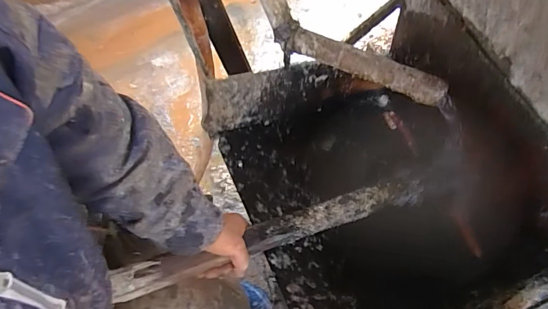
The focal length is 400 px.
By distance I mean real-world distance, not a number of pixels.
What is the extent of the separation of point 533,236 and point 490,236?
0.08 m

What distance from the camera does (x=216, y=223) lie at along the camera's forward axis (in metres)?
0.53

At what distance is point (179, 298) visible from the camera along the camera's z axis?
0.66 metres

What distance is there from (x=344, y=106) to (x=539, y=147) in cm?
44.0

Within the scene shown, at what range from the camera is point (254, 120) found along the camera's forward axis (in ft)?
2.47

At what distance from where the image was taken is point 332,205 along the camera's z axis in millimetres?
632

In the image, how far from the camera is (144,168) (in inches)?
18.15

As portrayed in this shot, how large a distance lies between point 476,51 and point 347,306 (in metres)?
0.42

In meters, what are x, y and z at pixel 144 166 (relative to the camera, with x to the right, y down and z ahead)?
(-0.141, 0.015, 0.461)

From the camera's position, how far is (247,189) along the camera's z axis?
69.4 centimetres

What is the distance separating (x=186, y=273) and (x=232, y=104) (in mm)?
287

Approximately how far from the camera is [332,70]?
28.95 inches

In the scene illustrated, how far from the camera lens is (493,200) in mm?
654

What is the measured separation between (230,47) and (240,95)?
0.791ft

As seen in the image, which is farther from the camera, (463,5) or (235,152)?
(235,152)

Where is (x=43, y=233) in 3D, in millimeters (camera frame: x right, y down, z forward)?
(-176, 62, 327)

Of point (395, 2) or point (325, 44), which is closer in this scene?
point (325, 44)

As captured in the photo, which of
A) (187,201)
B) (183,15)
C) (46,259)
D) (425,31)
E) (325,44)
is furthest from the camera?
(183,15)

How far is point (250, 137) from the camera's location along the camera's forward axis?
0.76m

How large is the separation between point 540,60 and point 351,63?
0.24 m

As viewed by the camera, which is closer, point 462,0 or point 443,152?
point 462,0

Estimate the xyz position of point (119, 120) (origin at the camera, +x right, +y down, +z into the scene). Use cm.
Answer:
(-15.8, -3.5, 43.5)

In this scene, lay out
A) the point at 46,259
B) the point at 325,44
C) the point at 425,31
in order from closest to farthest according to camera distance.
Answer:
the point at 46,259
the point at 325,44
the point at 425,31
